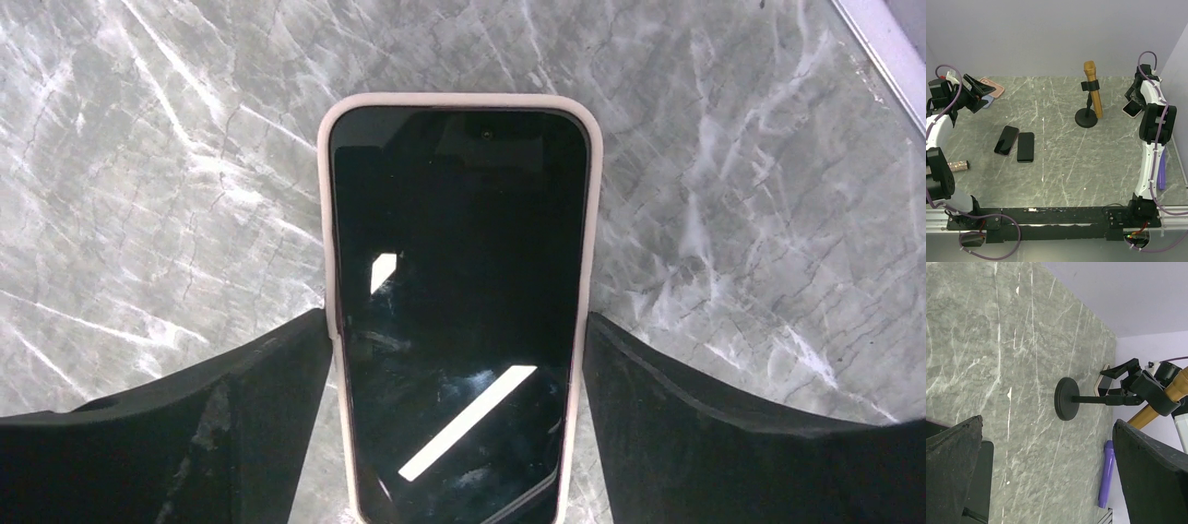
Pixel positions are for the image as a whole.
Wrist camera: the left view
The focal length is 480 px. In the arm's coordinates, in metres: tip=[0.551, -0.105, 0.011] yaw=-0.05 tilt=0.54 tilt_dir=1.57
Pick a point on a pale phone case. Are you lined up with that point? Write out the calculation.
Pale phone case: at (324, 217)
Where the gripper would land: (454, 319)
Gap right in the image ≈ -0.037 m
Gap up in the image ≈ 0.032 m
Image right, in the arm's axes = (cos(yaw), sin(yaw)) = (cos(-0.05), sin(-0.05)) = (0.999, -0.050)
Image up, in the arm's axes = (-sin(yaw), cos(yaw)) = (0.050, 0.999)
Move = gap right × image right + gap up × image up = -0.037 × (0.999, -0.050) + 0.032 × (0.050, 0.999) = (-0.035, 0.034) m
Target = tip + move = (0.551, -0.105) + (-0.035, 0.034) = (0.516, -0.071) m
Length of the move = √((-0.035)² + 0.034²) = 0.049 m
Lined up (within 0.02 m)? 0.049 ≥ 0.02, so no
